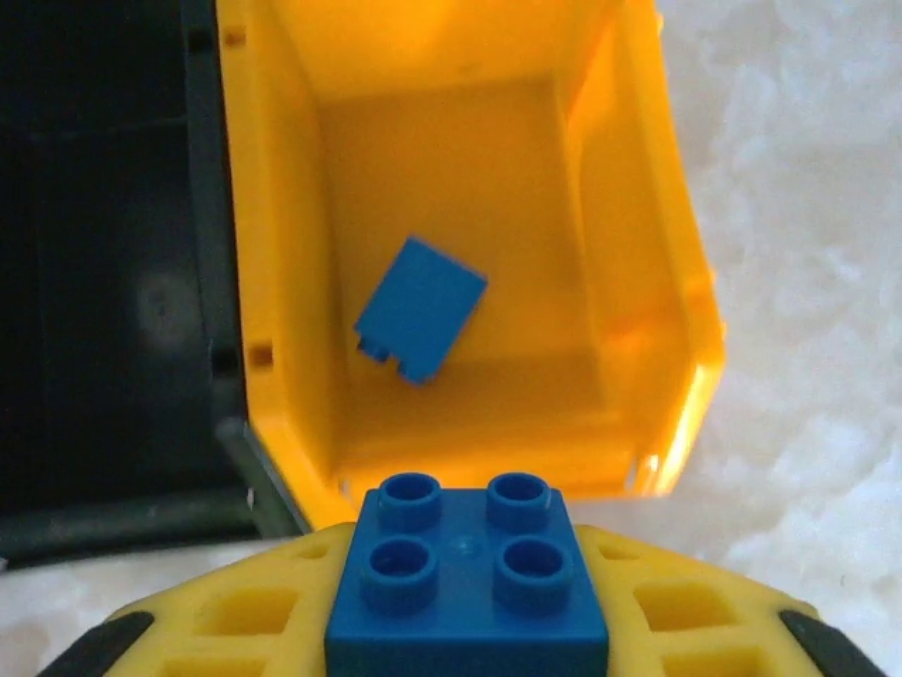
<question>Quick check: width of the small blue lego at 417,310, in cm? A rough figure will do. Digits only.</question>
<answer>3</answer>
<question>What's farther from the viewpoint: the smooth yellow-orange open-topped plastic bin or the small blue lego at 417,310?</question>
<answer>smooth yellow-orange open-topped plastic bin</answer>
